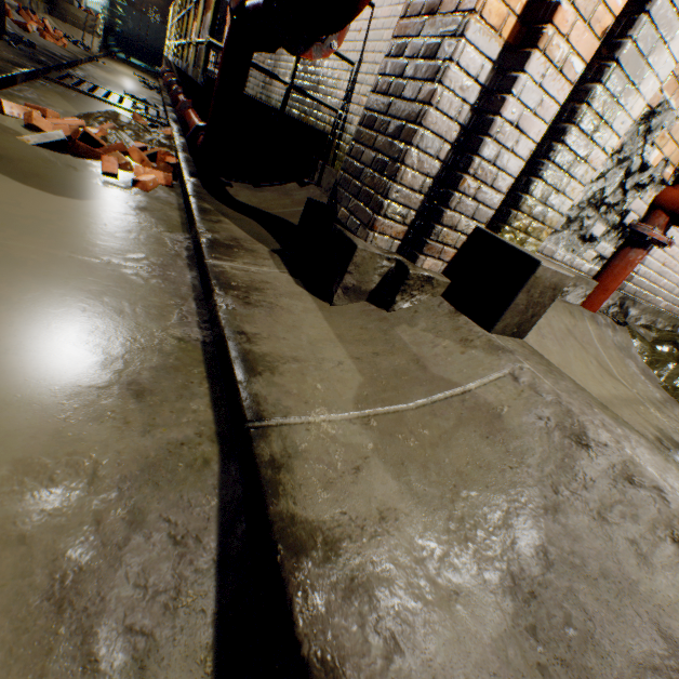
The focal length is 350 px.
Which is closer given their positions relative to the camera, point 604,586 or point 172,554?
point 172,554

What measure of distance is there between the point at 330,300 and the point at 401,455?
1.08 meters

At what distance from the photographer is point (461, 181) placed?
6.04ft

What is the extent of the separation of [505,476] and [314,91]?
5.08 m

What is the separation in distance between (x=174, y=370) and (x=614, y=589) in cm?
164

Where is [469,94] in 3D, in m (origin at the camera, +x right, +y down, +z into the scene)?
(0.65, -1.23, 1.73)

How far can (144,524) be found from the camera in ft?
3.14

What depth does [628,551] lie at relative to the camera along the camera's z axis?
109cm

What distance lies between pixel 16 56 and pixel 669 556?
8055mm

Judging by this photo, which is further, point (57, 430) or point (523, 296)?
point (523, 296)

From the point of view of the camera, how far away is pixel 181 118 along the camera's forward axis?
474 cm

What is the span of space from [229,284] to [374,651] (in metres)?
1.65

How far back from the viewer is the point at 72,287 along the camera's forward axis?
156cm

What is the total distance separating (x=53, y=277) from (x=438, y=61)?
207 cm

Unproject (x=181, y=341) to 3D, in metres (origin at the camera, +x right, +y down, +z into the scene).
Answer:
(-0.72, 0.01, 1.56)

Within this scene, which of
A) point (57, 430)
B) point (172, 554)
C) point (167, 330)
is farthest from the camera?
point (167, 330)

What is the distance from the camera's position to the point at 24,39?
20.1 feet

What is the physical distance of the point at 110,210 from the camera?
2362 mm

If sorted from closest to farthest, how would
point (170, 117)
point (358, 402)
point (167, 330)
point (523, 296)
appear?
point (358, 402) < point (167, 330) < point (523, 296) < point (170, 117)

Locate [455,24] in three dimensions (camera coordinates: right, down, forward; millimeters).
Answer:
(538, -1459, 1594)

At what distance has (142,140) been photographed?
408 centimetres

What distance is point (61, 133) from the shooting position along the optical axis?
2824 mm
